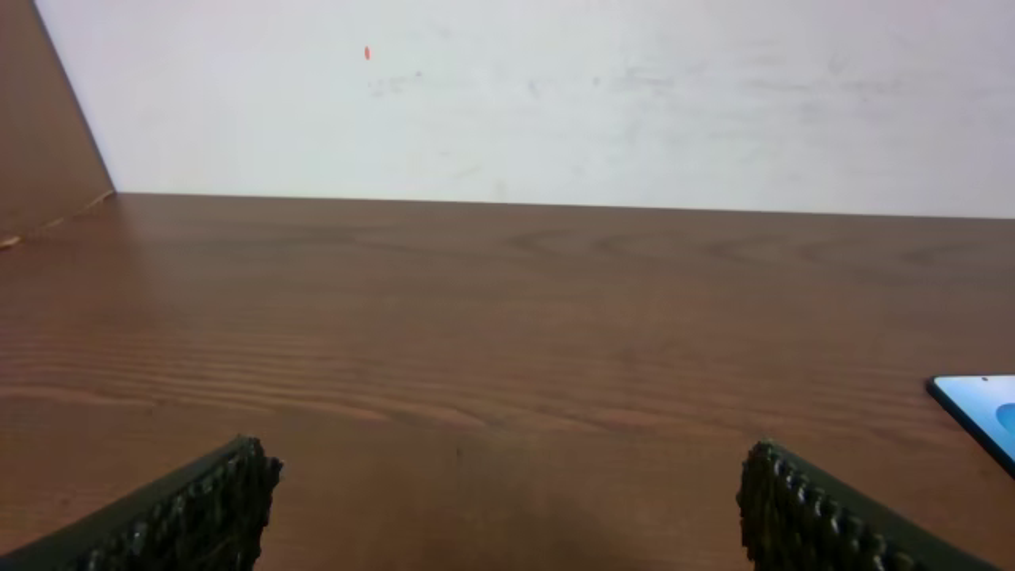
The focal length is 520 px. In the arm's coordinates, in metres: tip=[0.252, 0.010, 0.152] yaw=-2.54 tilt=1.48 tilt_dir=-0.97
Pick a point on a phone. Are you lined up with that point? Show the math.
Phone: pixel (974, 397)
Spot straight below the gripper: below the picture
Gap right in the picture ≈ 0.300 m
Gap up in the picture ≈ 0.181 m
Picture right, in the arm's axes = (cos(yaw), sin(yaw)) = (cos(-2.54), sin(-2.54)) = (-0.824, -0.566)
Picture up, in the arm's axes = (-sin(yaw), cos(yaw)) = (0.566, -0.824)
Move = gap right · picture right + gap up · picture up = 0.300 · (-0.824, -0.566) + 0.181 · (0.566, -0.824) = (-0.145, -0.319) m
Target = tip + move = (0.252, 0.010) + (-0.145, -0.319) = (0.107, -0.309) m
Distance to move = √((-0.145)² + (-0.319)²) = 0.350 m
Lined up (within 0.02 m)? 0.350 ≥ 0.02, so no
